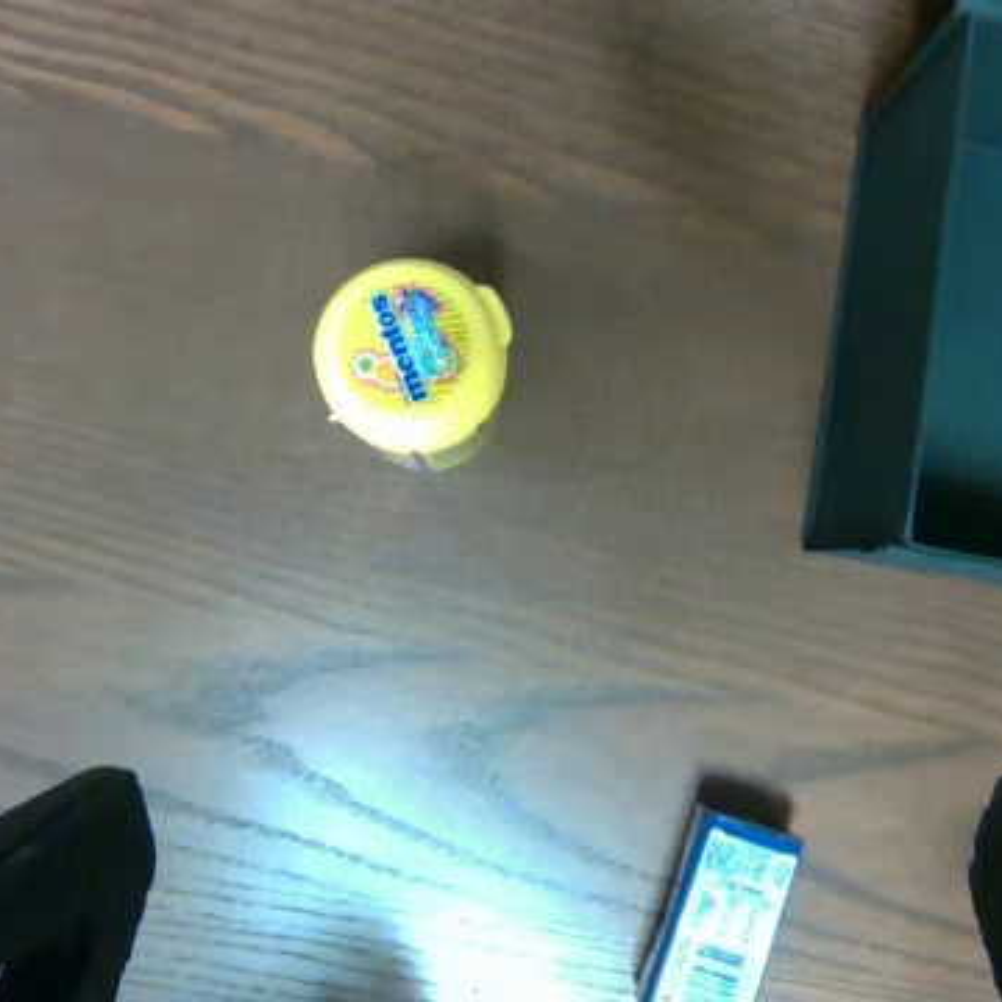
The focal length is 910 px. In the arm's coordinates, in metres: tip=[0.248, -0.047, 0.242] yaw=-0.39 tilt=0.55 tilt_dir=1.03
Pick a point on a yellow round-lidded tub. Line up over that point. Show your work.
Yellow round-lidded tub: at (416, 324)
Going straight down, the gripper lands at: (488, 644)
Error right in the picture ≈ -0.024 m
Error up in the picture ≈ 0.097 m
Picture right, in the arm's axes = (cos(yaw), sin(yaw)) = (cos(-0.39), sin(-0.39)) = (0.925, -0.380)
Picture up, in the arm's axes = (-sin(yaw), cos(yaw)) = (0.380, 0.925)
Move = error right × picture right + error up × picture up = -0.024 × (0.925, -0.380) + 0.097 × (0.380, 0.925) = (0.015, 0.099) m
Target = tip + move = (0.248, -0.047) + (0.015, 0.099) = (0.263, 0.052) m
Length of the move = √(0.015² + 0.099²) = 0.100 m
Lined up before the move (within 0.02 m)? 0.100 ≥ 0.02, so no
